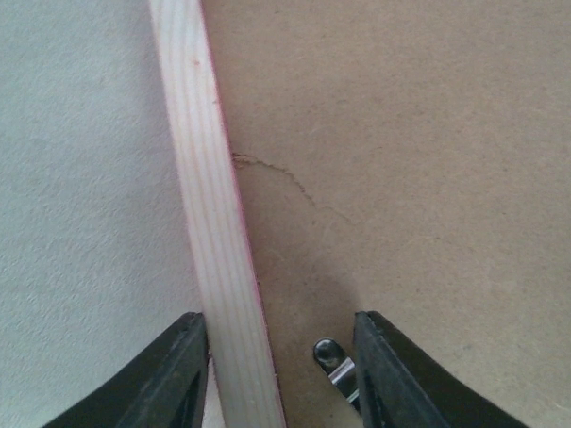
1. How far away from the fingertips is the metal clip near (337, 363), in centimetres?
1.9 cm
